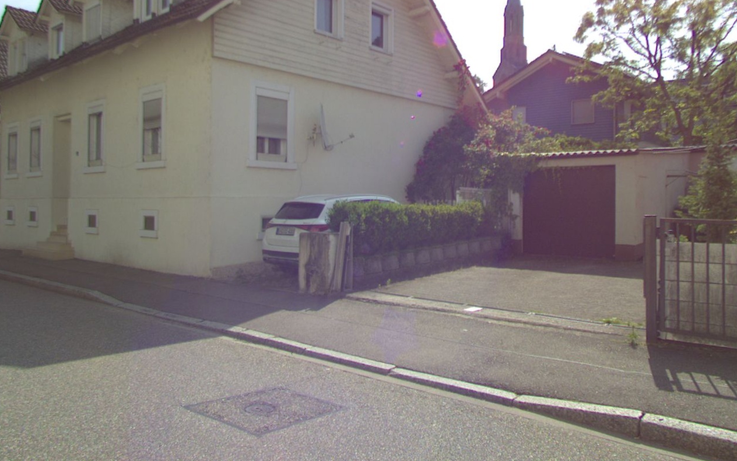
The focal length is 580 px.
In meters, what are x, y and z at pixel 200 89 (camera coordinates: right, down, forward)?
(-3.40, -2.79, 11.73)

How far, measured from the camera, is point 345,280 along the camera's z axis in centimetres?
954

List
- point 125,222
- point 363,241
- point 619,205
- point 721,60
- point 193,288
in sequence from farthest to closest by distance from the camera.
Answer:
point 721,60 > point 125,222 > point 619,205 > point 193,288 > point 363,241

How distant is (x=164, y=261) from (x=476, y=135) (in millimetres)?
9039

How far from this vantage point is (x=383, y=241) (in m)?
10.6

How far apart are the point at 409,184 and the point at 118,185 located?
7.55 metres

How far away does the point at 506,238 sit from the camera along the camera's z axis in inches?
550

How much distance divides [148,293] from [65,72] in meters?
9.31

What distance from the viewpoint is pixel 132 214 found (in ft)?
45.0

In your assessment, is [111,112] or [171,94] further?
[111,112]

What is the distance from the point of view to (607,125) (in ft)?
90.4

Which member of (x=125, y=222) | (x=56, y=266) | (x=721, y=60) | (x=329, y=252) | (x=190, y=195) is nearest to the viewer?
(x=329, y=252)

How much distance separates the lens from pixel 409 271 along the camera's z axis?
36.2 ft

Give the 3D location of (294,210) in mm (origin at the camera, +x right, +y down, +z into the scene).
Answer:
(-1408, -371, 11137)

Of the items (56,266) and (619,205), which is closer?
(619,205)

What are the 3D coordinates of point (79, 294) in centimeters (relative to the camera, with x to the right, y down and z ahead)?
(-521, 112, 1067)

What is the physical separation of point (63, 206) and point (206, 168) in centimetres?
820

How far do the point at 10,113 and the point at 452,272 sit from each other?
16603 millimetres

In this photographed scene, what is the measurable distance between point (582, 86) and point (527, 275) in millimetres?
20181

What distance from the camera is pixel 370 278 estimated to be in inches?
403

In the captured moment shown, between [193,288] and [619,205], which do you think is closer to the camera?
[193,288]

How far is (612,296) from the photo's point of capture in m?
8.86

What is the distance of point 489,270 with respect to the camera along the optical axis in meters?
11.9
